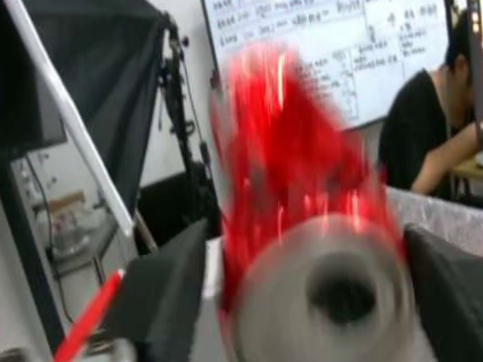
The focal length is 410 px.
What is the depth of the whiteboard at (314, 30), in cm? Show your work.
Actual size ≈ 141.8 cm
Opposite edges: (211, 43), (446, 15)
Apparent size = √((446 - 211)² + (43 - 15)²) = 237 px
Distance = focal length × actual size / apparent size = 410 × 141.8 / 237 = 245.3 cm
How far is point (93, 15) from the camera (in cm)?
105.7
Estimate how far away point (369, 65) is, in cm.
244.3
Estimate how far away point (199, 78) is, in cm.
235.5
